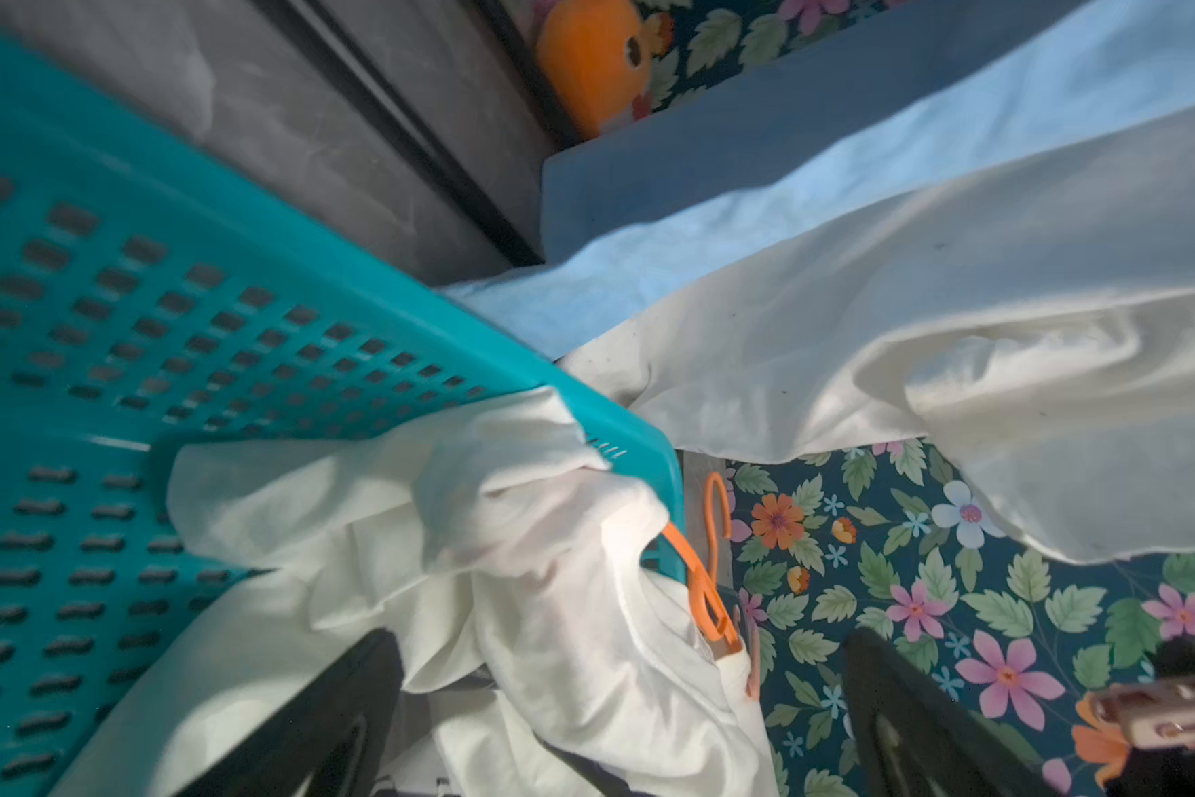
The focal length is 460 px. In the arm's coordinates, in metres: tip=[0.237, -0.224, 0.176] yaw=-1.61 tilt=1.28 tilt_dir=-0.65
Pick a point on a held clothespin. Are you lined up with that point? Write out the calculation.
Held clothespin: pixel (1157, 716)
Where the gripper would land, going straight down: (286, 640)
Gap right in the picture ≈ 0.284 m
Gap up in the picture ≈ -0.039 m
Picture right, in the arm's axes = (cos(yaw), sin(yaw)) = (cos(-1.61), sin(-1.61)) = (-0.039, -0.999)
Picture up, in the arm's axes = (-sin(yaw), cos(yaw)) = (0.999, -0.039)
Move = gap right × picture right + gap up × picture up = 0.284 × (-0.039, -0.999) + (-0.039) × (0.999, -0.039) = (-0.050, -0.282) m
Goal = tip + move = (0.237, -0.224) + (-0.050, -0.282) = (0.187, -0.506) m
Length of the move = √((-0.050)² + (-0.282)²) = 0.286 m
Lined up (within 0.02 m)? 0.286 ≥ 0.02, so no
